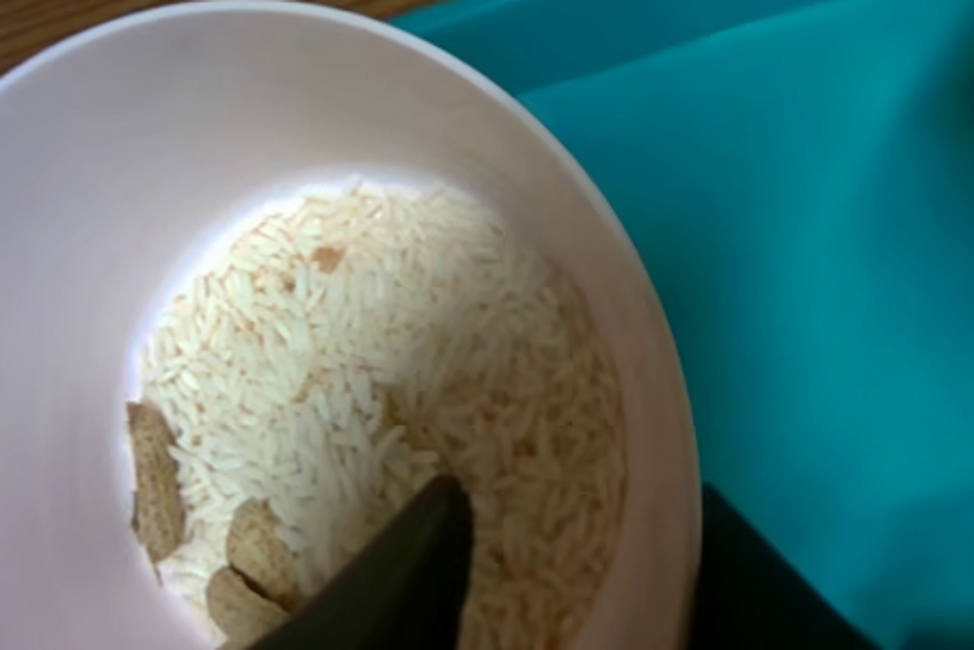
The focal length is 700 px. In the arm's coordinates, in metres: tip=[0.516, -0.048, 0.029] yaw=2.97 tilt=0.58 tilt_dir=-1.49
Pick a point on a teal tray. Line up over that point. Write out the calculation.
Teal tray: pixel (795, 65)
Spot straight below the gripper: (583, 488)
Offset right in the image ≈ 0.035 m
Offset up in the image ≈ 0.070 m
Image right, in the arm's axes = (cos(yaw), sin(yaw)) = (cos(2.97), sin(2.97)) = (-0.985, 0.171)
Image up, in the arm's axes = (-sin(yaw), cos(yaw)) = (-0.171, -0.985)
Move = offset right * image right + offset up * image up = 0.035 * (-0.985, 0.171) + 0.070 * (-0.171, -0.985) = (-0.046, -0.063) m
Goal = tip + move = (0.516, -0.048) + (-0.046, -0.063) = (0.470, -0.111) m
Distance to move = sqrt((-0.046)^2 + (-0.063)^2) = 0.078 m
Already lined up (within 0.02 m)? 0.078 >= 0.02, so no
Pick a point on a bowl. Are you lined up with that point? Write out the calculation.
Bowl: pixel (214, 102)
Spot straight below the gripper: (583, 488)
Offset right in the image ≈ -0.054 m
Offset up in the image ≈ 0.058 m
Image right, in the arm's axes = (cos(yaw), sin(yaw)) = (cos(2.97), sin(2.97)) = (-0.985, 0.171)
Image up, in the arm's axes = (-sin(yaw), cos(yaw)) = (-0.171, -0.985)
Move = offset right * image right + offset up * image up = -0.054 * (-0.985, 0.171) + 0.058 * (-0.171, -0.985) = (0.043, -0.066) m
Goal = tip + move = (0.516, -0.048) + (0.043, -0.066) = (0.559, -0.114) m
Distance to move = sqrt(0.043^2 + (-0.066)^2) = 0.079 m
Lined up (within 0.02 m)? 0.079 >= 0.02, so no
